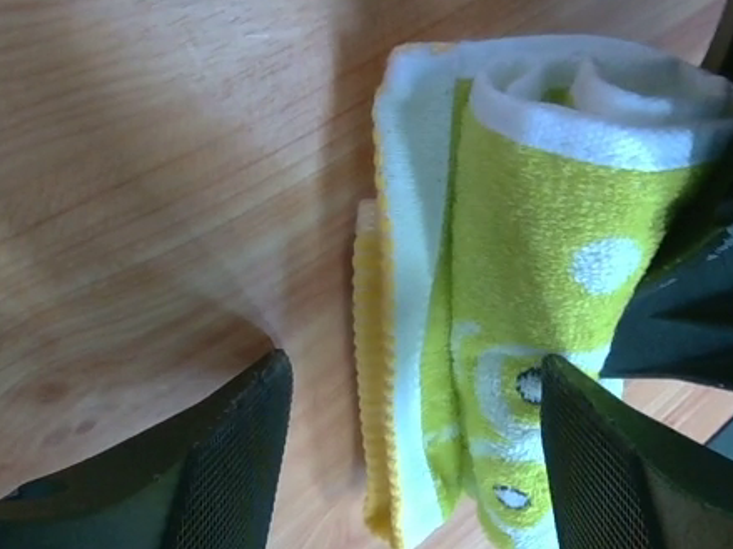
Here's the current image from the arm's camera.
For this photo, is the spot at pixel (102, 464) or the spot at pixel (17, 367) closer to the camera?
Answer: spot at pixel (102, 464)
Not the pixel distance, the real one: how far is the spot at pixel (433, 35) from the spot at pixel (201, 266) (metres)? Just the number.
Answer: 0.066
How much distance separates the camera from the spot at pixel (201, 266) (metres)? Just the number.
Answer: 0.129
Say which is more distant from the camera: the spot at pixel (433, 35) or the spot at pixel (692, 199).
Answer: spot at pixel (433, 35)
